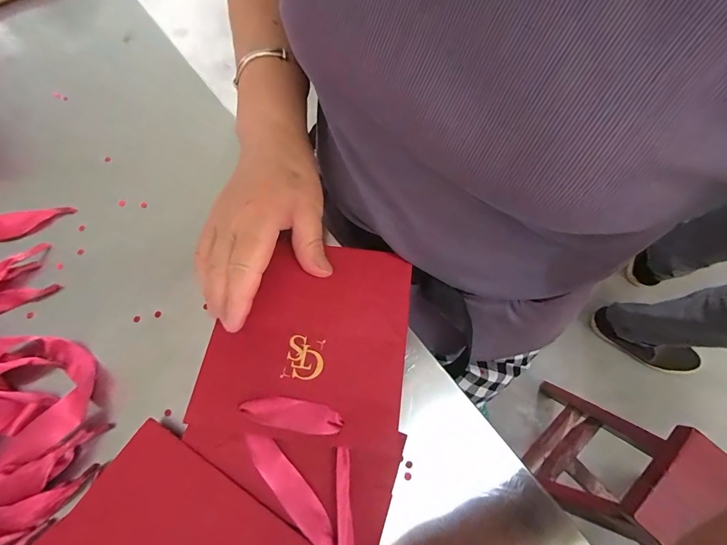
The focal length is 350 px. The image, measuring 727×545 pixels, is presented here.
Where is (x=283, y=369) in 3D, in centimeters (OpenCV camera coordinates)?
(-5.6, 6.8, 24.1)

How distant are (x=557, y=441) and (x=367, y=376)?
743 millimetres

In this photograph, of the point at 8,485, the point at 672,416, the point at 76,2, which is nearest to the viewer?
the point at 8,485

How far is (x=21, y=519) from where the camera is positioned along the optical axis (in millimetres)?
213

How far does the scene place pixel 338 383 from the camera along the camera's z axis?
23.4 cm

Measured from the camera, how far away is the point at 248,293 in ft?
0.74

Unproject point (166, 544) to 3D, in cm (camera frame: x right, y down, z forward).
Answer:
(-11.5, 15.9, 20.2)

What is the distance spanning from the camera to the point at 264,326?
0.830 ft

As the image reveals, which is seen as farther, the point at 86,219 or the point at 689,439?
the point at 689,439

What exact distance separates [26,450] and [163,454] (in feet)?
0.27

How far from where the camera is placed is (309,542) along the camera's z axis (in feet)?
0.67

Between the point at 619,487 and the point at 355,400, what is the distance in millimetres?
957

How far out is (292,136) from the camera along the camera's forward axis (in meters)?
0.25

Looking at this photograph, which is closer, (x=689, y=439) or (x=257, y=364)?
(x=257, y=364)

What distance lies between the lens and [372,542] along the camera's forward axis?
208mm

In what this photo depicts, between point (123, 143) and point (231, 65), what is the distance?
1.37 m

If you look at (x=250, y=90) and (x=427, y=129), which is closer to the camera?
(x=427, y=129)

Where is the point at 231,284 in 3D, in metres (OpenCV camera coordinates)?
(-0.086, 0.008, 0.226)

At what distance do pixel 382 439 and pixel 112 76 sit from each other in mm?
418

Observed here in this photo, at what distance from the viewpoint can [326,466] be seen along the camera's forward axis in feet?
0.71

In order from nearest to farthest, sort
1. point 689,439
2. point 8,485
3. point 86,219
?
1. point 8,485
2. point 86,219
3. point 689,439

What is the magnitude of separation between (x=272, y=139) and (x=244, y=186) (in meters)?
0.04

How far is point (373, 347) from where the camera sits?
0.787 feet
